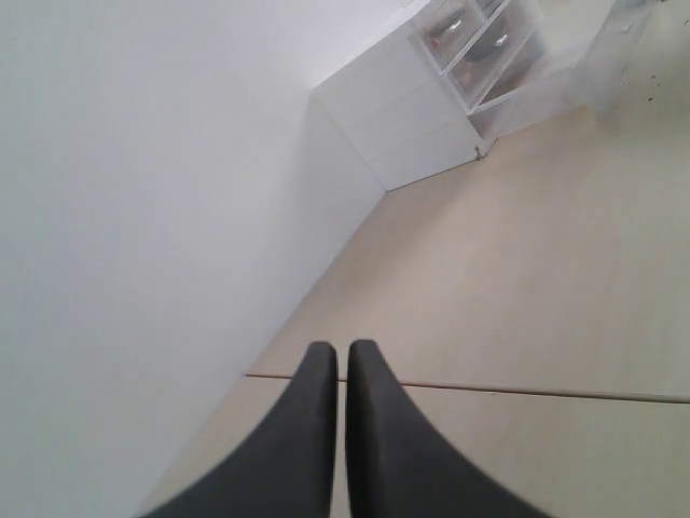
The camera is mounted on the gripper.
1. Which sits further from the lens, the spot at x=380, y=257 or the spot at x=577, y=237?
The spot at x=380, y=257.
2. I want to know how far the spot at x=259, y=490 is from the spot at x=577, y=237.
Around 40.8 centimetres.
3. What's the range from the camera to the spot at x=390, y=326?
Around 51.1 centimetres.
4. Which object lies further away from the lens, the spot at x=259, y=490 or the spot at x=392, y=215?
The spot at x=392, y=215.
